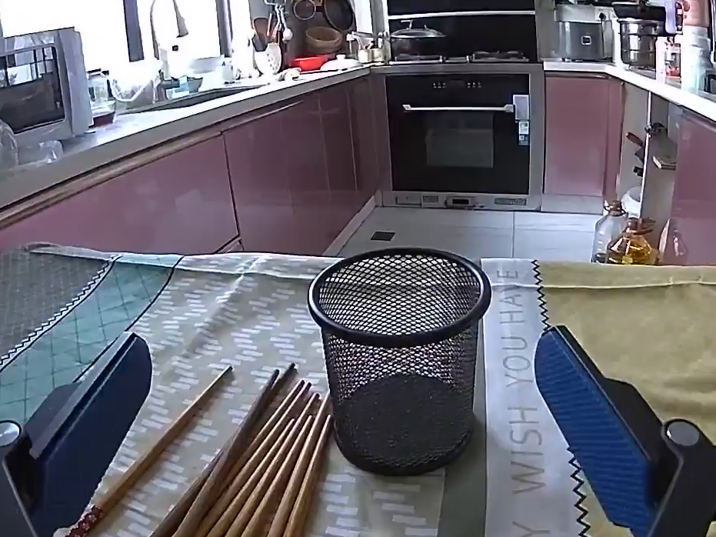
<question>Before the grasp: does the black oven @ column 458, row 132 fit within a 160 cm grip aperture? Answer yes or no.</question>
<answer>Yes</answer>
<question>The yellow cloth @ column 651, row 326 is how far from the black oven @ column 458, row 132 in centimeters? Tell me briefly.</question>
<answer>approx 216.2 cm</answer>
